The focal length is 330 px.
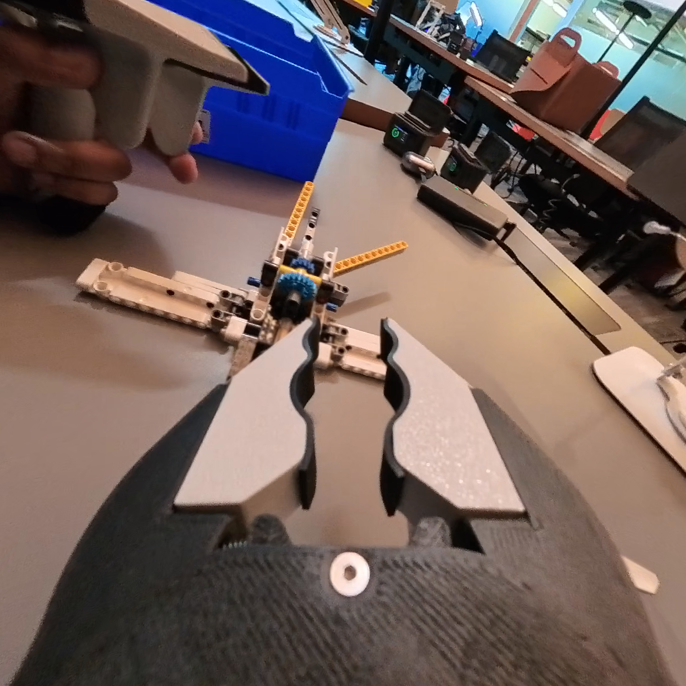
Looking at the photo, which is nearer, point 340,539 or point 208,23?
point 340,539

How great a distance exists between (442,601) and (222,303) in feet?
0.647

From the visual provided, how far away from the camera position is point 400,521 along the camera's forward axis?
0.174m

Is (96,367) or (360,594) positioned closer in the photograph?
(360,594)

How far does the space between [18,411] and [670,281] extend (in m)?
4.136

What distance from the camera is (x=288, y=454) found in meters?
0.073

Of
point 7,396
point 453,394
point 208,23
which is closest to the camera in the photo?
point 453,394

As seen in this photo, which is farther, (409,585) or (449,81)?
(449,81)

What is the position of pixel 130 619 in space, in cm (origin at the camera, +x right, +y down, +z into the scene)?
(-2.9, 3.8, 4.5)

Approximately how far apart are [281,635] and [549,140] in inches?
78.83

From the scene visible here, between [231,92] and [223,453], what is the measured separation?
34.6cm

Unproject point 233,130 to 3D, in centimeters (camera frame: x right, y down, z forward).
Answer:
(-10.7, -20.8, 32.8)

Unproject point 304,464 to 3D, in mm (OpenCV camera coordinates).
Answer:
(-8, 27, 71)

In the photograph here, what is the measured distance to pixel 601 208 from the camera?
1.459 m

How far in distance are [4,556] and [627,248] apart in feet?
12.117

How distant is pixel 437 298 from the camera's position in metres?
0.333

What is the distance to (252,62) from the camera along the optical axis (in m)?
0.285

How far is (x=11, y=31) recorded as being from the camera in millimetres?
150

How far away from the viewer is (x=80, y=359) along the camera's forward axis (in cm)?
17.1

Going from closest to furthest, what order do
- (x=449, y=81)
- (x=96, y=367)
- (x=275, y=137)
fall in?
(x=96, y=367), (x=275, y=137), (x=449, y=81)

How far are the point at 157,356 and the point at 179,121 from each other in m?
0.139

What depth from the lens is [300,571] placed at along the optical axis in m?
0.049

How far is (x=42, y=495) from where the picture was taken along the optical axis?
0.132 meters
